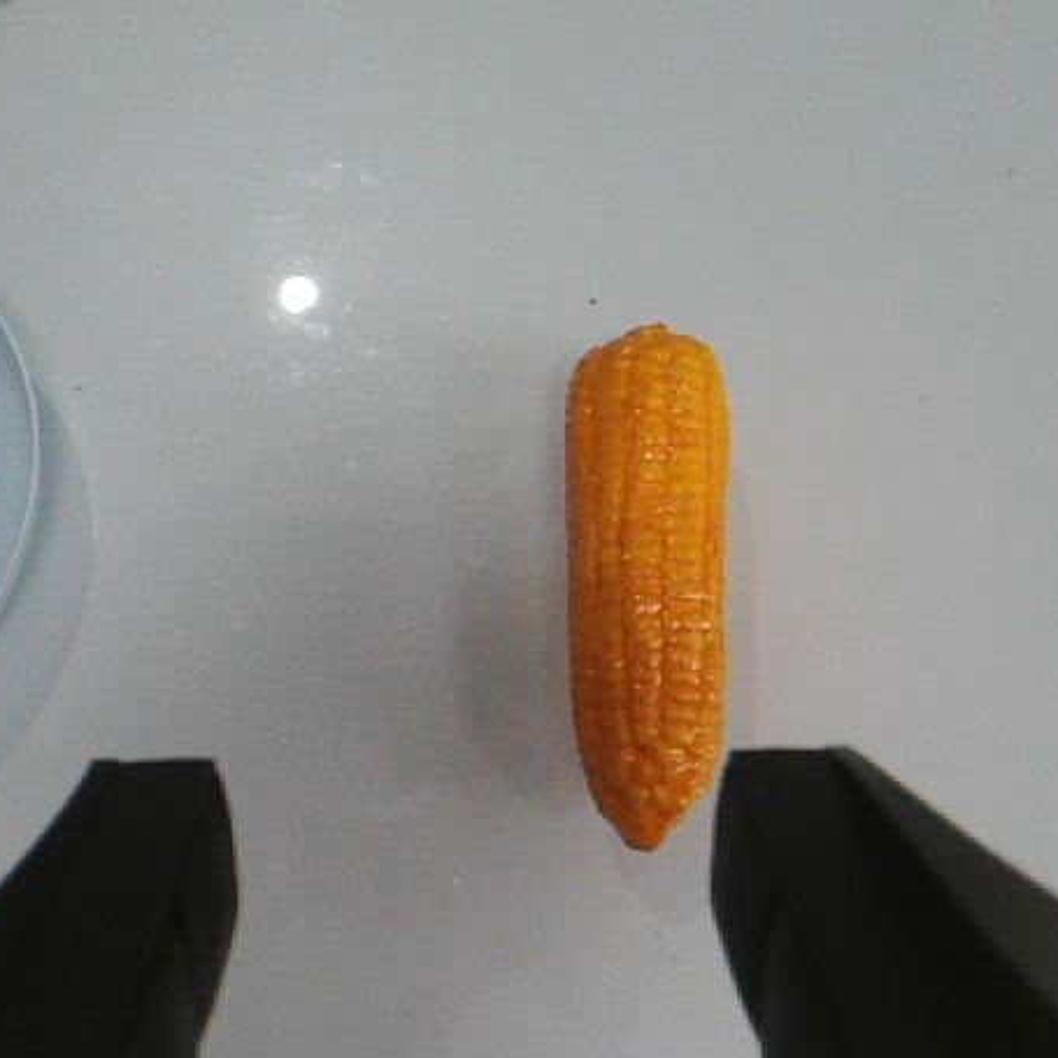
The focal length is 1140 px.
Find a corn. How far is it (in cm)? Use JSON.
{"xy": [647, 401], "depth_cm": 29.6}
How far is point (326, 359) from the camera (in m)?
0.357
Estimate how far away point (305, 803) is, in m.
0.315
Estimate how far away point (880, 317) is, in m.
0.347
